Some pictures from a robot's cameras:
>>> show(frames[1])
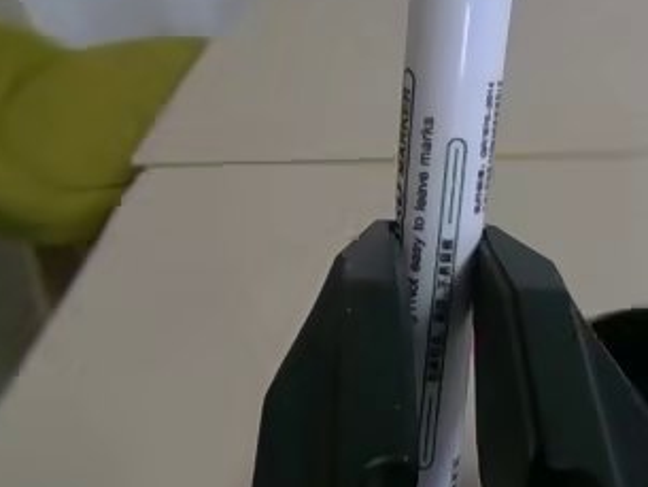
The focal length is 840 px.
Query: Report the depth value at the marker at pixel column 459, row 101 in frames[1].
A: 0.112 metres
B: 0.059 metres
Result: A
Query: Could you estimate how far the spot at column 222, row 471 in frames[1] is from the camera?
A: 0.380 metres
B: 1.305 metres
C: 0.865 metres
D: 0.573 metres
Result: A
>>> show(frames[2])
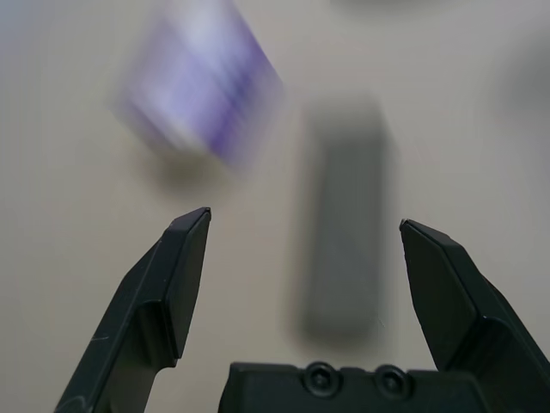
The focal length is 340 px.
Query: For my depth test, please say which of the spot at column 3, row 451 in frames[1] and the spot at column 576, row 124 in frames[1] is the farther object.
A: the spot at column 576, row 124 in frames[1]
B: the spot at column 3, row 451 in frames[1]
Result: A
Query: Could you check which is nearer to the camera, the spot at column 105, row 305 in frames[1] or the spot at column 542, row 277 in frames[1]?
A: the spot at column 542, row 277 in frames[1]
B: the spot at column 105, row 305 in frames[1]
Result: A
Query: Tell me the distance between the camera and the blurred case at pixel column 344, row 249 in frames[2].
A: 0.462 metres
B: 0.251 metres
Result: B
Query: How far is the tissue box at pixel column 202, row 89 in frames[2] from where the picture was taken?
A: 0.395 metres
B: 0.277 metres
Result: B
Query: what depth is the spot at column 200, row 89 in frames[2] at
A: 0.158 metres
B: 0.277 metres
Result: B
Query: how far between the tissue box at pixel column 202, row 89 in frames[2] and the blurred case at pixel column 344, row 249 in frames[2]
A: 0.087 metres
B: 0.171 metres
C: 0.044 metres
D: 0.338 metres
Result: B
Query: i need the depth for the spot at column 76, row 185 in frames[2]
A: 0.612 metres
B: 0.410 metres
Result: B
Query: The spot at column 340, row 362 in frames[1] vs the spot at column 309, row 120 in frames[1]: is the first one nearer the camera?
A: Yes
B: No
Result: A
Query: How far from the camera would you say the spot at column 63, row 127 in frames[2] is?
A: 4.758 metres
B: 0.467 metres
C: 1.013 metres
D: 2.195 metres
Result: B
